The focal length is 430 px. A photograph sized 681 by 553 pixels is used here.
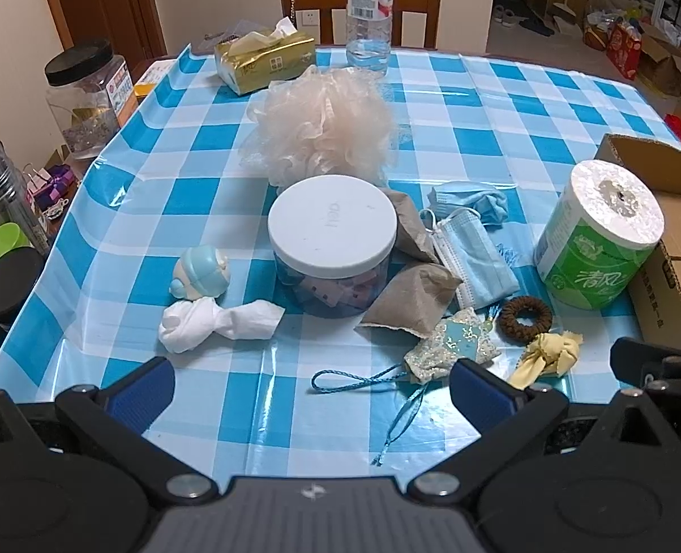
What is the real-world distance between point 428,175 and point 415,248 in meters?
0.147

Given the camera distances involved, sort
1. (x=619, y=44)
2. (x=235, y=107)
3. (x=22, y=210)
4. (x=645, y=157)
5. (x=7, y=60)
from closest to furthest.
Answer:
(x=22, y=210), (x=645, y=157), (x=235, y=107), (x=7, y=60), (x=619, y=44)

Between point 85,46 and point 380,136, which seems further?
point 85,46

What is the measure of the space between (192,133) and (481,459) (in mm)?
530

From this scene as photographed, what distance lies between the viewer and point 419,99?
544 mm

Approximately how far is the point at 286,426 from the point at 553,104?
59.1 centimetres

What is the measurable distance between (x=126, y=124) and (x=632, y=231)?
0.560 meters

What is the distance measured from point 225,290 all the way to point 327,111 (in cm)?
17.2

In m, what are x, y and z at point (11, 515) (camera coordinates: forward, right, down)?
(0.039, -0.046, 0.035)

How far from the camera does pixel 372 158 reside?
0.357 meters

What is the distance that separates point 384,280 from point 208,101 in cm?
39.8

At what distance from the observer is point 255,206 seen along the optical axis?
0.419 metres

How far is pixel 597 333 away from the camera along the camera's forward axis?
1.075 feet

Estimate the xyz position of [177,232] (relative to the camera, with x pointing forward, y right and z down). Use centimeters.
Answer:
(39.8, -16.2, -4.3)

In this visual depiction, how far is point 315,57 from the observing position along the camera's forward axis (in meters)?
0.567

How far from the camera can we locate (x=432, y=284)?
328mm

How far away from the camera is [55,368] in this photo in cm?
28.3

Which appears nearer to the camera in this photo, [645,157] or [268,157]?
[268,157]

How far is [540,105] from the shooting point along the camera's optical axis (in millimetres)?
550

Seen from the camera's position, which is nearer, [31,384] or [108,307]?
[31,384]

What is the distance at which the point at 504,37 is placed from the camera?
2491 mm

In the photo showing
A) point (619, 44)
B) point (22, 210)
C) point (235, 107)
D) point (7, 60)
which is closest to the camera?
point (22, 210)

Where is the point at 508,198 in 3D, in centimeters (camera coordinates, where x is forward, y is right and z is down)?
(42.7, 18.3, -8.2)
